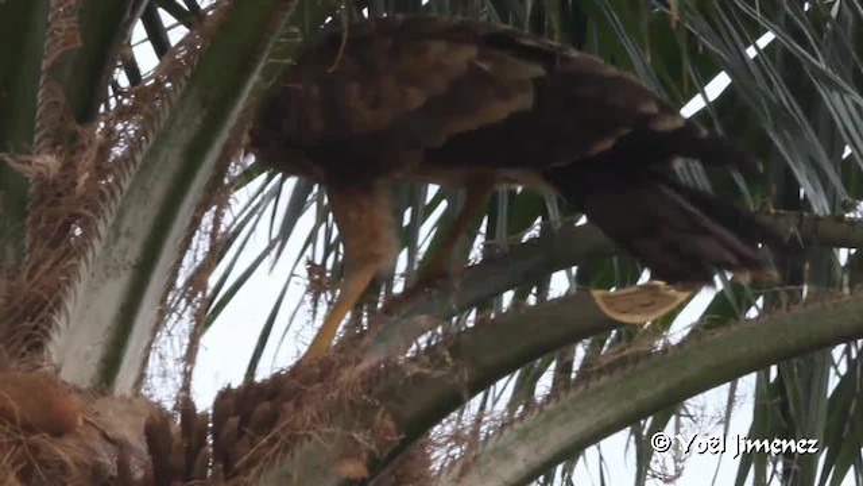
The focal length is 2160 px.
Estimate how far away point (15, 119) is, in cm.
142.5
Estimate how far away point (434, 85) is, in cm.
171.5
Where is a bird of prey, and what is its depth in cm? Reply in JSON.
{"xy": [492, 142], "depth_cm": 171.8}
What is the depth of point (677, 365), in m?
1.377
